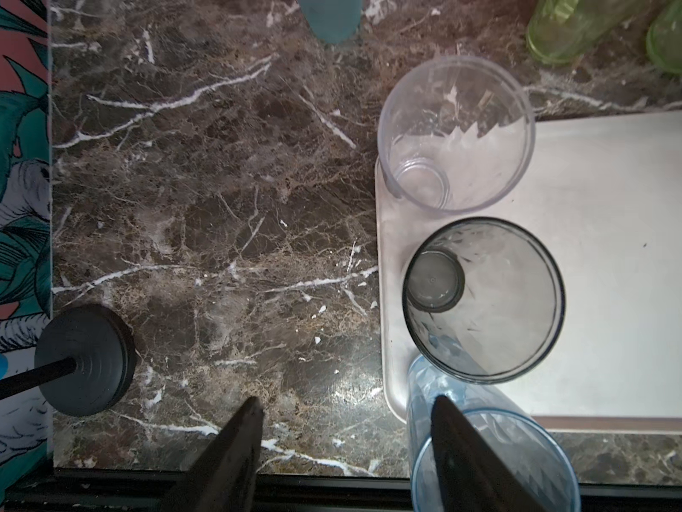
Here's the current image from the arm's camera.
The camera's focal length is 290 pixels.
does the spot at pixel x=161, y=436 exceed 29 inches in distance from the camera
No.
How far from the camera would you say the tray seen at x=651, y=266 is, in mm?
265
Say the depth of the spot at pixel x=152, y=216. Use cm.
33
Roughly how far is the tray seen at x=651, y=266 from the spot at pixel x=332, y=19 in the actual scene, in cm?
38
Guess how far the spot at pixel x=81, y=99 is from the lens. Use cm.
34
